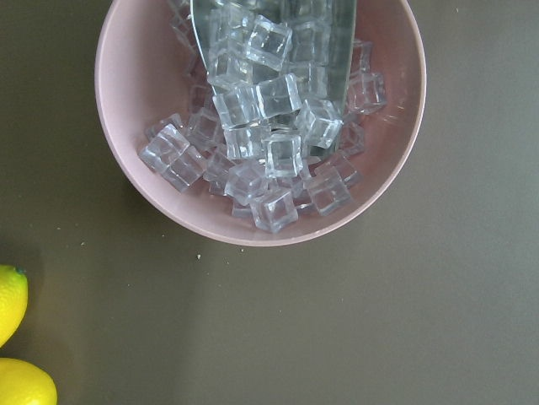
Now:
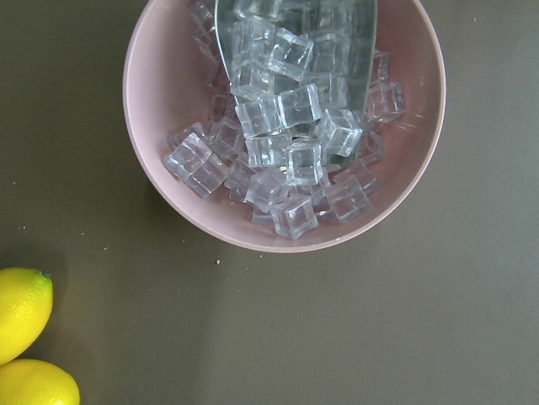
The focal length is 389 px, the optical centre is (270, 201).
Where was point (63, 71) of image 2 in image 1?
[36, 60]
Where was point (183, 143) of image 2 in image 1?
[159, 135]
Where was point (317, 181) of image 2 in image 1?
[296, 173]
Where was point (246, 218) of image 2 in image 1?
[226, 211]
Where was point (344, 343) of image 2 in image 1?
[327, 337]
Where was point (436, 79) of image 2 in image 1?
[417, 70]
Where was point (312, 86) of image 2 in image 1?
[290, 76]
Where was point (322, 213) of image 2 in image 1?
[302, 206]
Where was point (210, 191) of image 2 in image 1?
[188, 184]
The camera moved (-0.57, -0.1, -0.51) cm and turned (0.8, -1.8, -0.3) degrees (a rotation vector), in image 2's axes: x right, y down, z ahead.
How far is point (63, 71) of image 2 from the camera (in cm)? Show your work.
Same point in image 1: (36, 60)
Lens distortion: small
With the camera's turn undone = (36, 60) rotated by (-0.8, 1.8, 0.3) degrees = (54, 67)
Shift in x = 54 - 63 = -9 px, too small to triangulate
Depth by eye ≈ 33.7 cm
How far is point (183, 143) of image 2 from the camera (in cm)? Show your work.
Same point in image 1: (159, 135)
Lens distortion: small
With the camera's turn undone = (159, 135) rotated by (-0.8, 1.8, 0.3) degrees = (173, 141)
Shift in x = 173 - 183 = -10 px
Pixels from centre = 173 - 270 = -97 px
Depth = (focal length · move right - pixels from centre · move ahead) / shift = (389 · (-0.57) - (-97) · (-0.51)) / (-10) = (-221.73 - 49.47) / (-10) = -271.2 / (-10) = 27.1 cm
